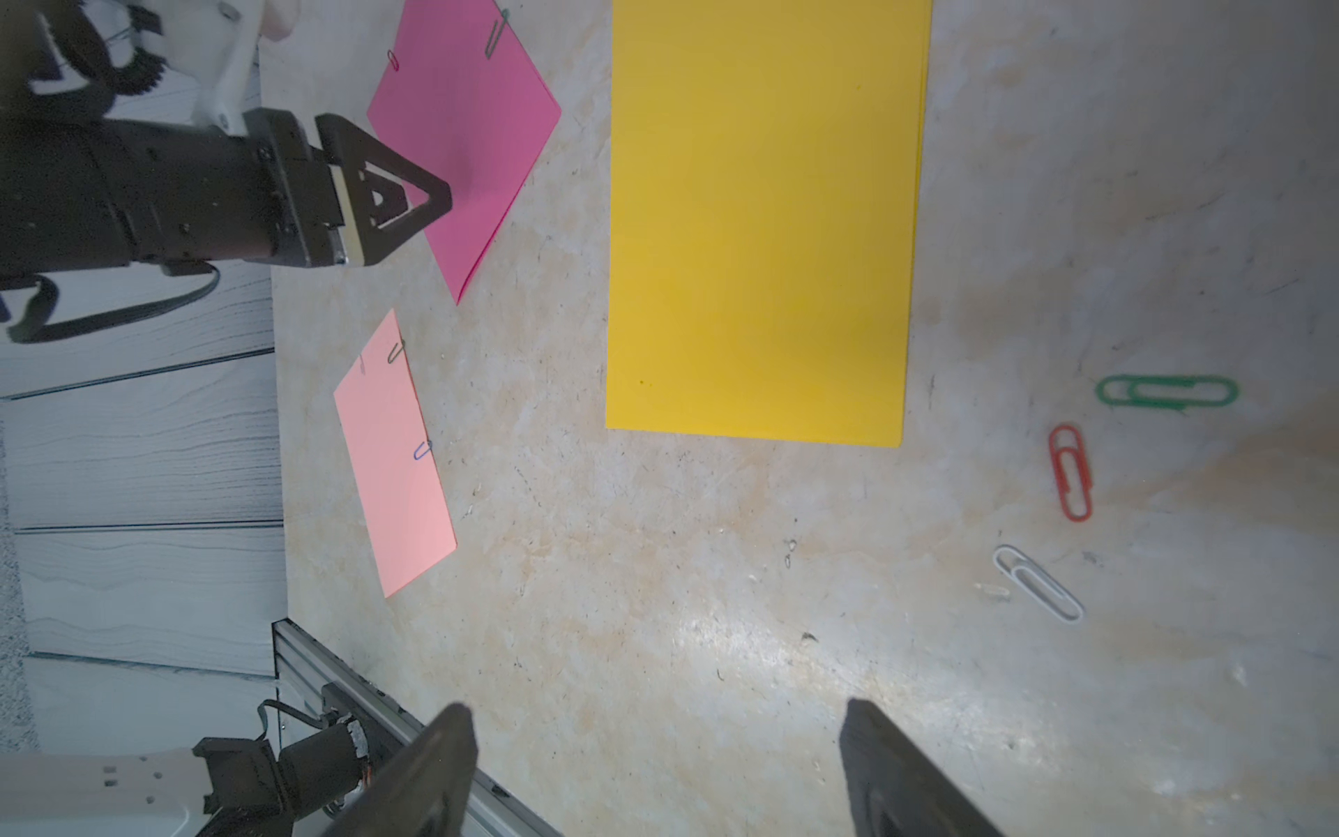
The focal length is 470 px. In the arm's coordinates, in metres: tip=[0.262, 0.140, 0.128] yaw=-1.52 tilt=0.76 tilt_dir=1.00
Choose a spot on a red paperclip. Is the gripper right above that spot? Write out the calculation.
Red paperclip: at (1057, 448)
Where the gripper would land: (843, 571)
Error right in the image ~ 0.064 m
Error up in the image ~ 0.048 m
Image right, in the arm's axes = (cos(yaw), sin(yaw)) = (cos(-1.52), sin(-1.52)) = (0.051, -0.999)
Image up, in the arm's axes = (-sin(yaw), cos(yaw)) = (0.999, 0.051)
Move = error right * image right + error up * image up = 0.064 * (0.051, -0.999) + 0.048 * (0.999, 0.051) = (0.051, -0.061) m
Target = tip + move = (0.262, 0.140) + (0.051, -0.061) = (0.313, 0.079) m
Distance to move = sqrt(0.051**2 + (-0.061)**2) = 0.080 m
Lined up (within 0.02 m)? 0.080 >= 0.02, so no
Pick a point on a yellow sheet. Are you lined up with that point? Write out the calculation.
Yellow sheet: at (769, 100)
Where the gripper would land: (843, 571)
Error right in the image ~ -0.032 m
Error up in the image ~ 0.177 m
Image right, in the arm's axes = (cos(yaw), sin(yaw)) = (cos(-1.52), sin(-1.52)) = (0.051, -0.999)
Image up, in the arm's axes = (-sin(yaw), cos(yaw)) = (0.999, 0.051)
Move = error right * image right + error up * image up = -0.032 * (0.051, -0.999) + 0.177 * (0.999, 0.051) = (0.175, 0.041) m
Target = tip + move = (0.262, 0.140) + (0.175, 0.041) = (0.437, 0.181) m
Distance to move = sqrt(0.175**2 + 0.041**2) = 0.180 m
Lined up (within 0.02 m)? 0.180 >= 0.02, so no
